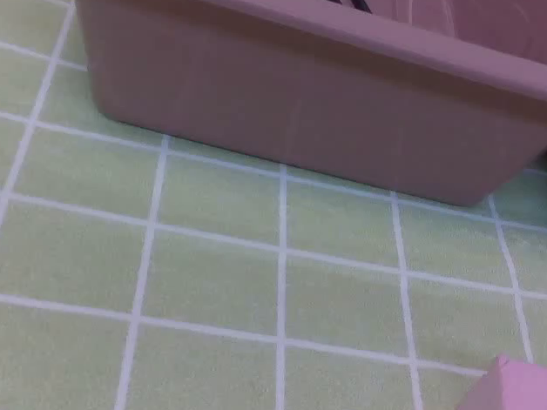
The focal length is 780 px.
Pixel (511, 235) from pixel (67, 69), distance in inches?
approximately 7.7 inches
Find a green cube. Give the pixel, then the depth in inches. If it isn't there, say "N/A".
N/A
What's the z-distance of pixel (416, 376) from the camera in inches?
approximately 10.5 inches
